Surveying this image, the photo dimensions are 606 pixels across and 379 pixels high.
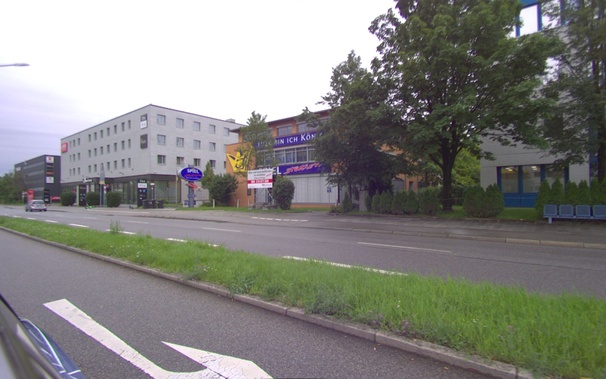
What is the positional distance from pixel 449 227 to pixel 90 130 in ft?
236

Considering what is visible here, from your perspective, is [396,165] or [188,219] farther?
[188,219]

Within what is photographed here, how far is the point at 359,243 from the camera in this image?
34.9 feet

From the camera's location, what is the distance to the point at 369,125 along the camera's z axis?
17.1 metres

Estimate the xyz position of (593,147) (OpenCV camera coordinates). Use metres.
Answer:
(11.81, -1.60, 12.60)

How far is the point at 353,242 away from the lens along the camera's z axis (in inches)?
422

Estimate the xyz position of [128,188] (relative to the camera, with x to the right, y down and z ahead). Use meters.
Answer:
(-28.80, 0.06, 53.31)

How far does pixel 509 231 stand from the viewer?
1223 cm

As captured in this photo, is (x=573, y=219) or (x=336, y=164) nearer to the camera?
(x=573, y=219)

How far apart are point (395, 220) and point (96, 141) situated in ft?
213

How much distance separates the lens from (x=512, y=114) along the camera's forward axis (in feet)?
47.2

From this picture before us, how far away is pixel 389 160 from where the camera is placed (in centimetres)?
2212

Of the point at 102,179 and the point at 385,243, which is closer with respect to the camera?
the point at 385,243

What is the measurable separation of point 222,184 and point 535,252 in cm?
3184

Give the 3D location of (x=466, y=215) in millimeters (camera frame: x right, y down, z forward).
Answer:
(8620, 1377, 16198)

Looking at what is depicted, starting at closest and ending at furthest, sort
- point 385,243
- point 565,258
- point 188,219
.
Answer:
point 565,258
point 385,243
point 188,219

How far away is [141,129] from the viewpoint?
164ft

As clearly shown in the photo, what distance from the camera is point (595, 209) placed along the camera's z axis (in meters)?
12.9

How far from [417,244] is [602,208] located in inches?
351

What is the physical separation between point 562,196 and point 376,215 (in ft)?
28.5

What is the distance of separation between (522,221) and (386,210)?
6.60 m

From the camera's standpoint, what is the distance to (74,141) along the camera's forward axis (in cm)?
7113

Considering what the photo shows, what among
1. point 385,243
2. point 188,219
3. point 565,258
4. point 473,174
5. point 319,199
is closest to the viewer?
point 565,258
